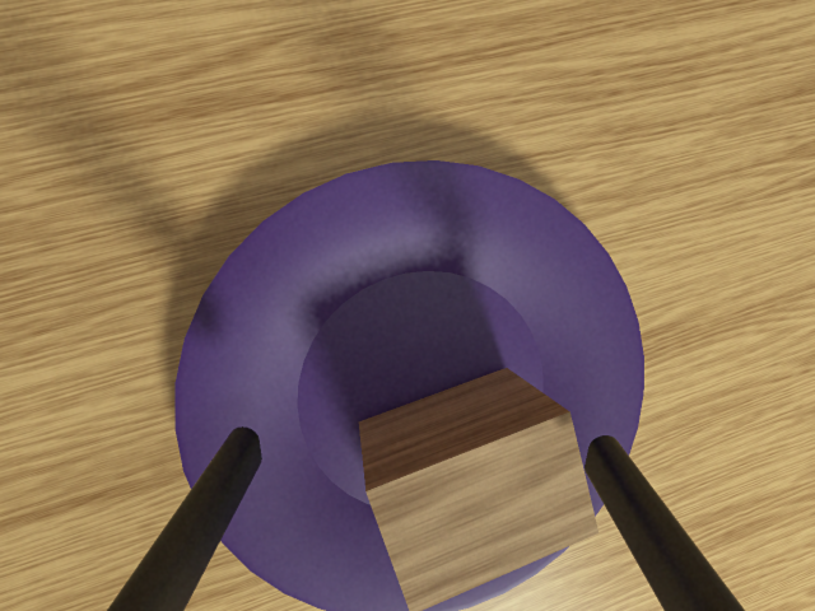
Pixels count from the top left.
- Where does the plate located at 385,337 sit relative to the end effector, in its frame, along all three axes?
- That's 2 centimeters left, 1 centimeter up and 6 centimeters forward.
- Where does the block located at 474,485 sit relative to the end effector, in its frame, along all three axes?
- That's 2 centimeters right, 2 centimeters down and 0 centimeters forward.
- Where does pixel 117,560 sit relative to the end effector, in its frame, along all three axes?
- That's 13 centimeters left, 8 centimeters down and 2 centimeters forward.
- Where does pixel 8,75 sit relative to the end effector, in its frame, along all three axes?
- That's 15 centimeters left, 12 centimeters up and 6 centimeters forward.
